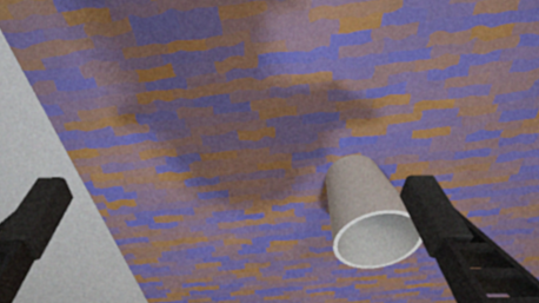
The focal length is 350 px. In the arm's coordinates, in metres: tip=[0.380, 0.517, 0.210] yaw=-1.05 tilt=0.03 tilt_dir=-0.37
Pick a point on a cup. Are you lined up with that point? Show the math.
Cup: pixel (361, 199)
Going straight down, the gripper lands at: (236, 34)
Error right in the picture ≈ 0.090 m
Error up in the picture ≈ -0.101 m
Picture right, in the arm's axes = (cos(yaw), sin(yaw)) = (cos(-1.05), sin(-1.05)) = (0.498, -0.867)
Picture up, in the arm's axes = (-sin(yaw), cos(yaw)) = (0.867, 0.498)
Move = error right × picture right + error up × picture up = 0.090 × (0.498, -0.867) + (-0.101) × (0.867, 0.498) = (-0.043, -0.128) m
New position = tip + move = (0.380, 0.517) + (-0.043, -0.128) = (0.337, 0.389) m
Distance to move = √((-0.043)² + (-0.128)²) = 0.135 m
Lined up (within 0.02 m)? 0.135 ≥ 0.02, so no
